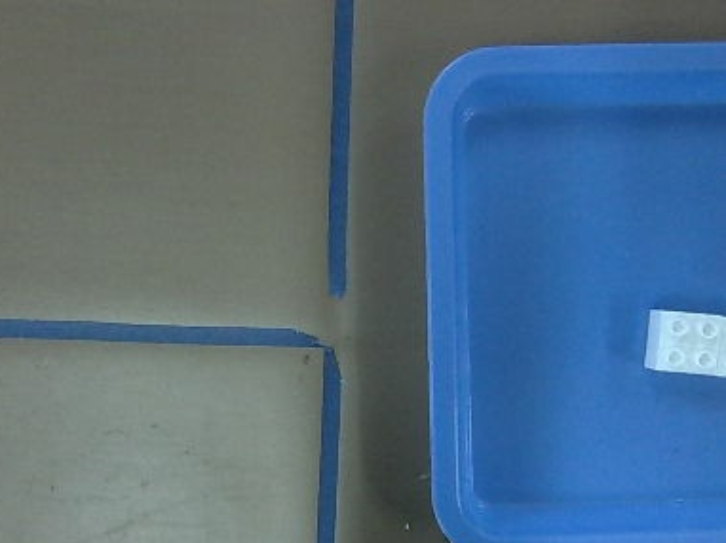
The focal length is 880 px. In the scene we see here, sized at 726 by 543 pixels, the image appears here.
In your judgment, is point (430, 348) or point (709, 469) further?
point (709, 469)

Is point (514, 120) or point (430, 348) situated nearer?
point (430, 348)

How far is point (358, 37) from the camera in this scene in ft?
1.592

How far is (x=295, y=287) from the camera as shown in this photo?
18.95 inches

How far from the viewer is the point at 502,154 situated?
48.4cm

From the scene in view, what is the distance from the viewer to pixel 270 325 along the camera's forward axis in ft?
1.576

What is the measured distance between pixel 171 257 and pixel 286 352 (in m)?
0.081

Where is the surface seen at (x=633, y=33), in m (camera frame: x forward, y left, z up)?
(0.489, -0.146, 0.129)

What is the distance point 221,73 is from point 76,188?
0.328 feet

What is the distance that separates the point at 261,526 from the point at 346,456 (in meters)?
0.061

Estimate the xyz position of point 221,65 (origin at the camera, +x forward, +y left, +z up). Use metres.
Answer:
(0.483, 0.076, 0.110)

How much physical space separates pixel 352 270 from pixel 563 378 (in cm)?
13.0

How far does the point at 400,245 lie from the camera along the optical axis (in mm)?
483

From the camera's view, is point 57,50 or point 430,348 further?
point 57,50

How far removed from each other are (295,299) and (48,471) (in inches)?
6.52

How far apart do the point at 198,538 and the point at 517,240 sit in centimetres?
24.0

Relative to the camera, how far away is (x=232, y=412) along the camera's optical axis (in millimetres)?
479

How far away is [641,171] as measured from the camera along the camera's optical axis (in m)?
0.486

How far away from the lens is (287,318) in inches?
18.93

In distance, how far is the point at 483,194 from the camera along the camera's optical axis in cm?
48.4

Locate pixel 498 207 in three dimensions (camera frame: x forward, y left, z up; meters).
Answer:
(0.484, -0.074, 0.034)
